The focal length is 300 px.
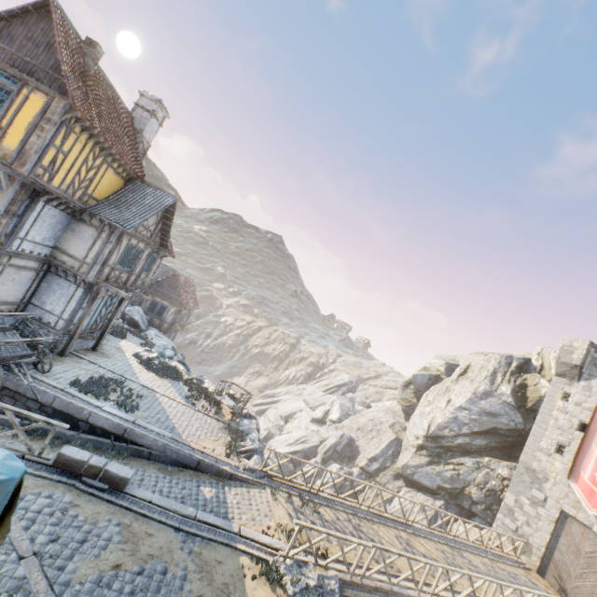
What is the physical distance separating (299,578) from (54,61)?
1870cm

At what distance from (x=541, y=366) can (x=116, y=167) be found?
34.7 meters

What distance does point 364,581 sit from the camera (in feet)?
32.0

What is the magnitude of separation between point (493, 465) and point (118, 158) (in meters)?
32.1

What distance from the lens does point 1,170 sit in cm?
1048

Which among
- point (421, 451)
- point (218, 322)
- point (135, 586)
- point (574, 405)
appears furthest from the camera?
point (218, 322)

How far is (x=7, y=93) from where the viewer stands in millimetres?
10414

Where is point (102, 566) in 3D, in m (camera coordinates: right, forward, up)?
(-4.28, 6.50, -5.84)

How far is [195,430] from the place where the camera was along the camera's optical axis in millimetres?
14219

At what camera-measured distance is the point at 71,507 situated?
24.4 ft

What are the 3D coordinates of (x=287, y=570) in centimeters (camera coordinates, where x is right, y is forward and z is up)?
(-31, 865, -788)

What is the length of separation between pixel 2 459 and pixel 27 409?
10036mm

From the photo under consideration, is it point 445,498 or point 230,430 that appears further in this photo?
point 445,498

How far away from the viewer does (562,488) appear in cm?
1830

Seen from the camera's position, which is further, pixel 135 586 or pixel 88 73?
pixel 88 73

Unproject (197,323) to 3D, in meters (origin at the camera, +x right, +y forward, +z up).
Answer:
(-20.71, 61.09, -5.06)

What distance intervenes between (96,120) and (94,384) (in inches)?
441

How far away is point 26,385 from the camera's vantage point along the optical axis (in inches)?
444

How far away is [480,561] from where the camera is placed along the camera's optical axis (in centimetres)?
1558

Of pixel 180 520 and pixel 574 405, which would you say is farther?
pixel 574 405

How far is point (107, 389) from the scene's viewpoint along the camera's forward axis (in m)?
13.3

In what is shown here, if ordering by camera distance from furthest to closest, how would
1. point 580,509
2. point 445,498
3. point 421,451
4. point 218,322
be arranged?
point 218,322 → point 421,451 → point 445,498 → point 580,509

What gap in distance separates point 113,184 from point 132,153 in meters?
2.20
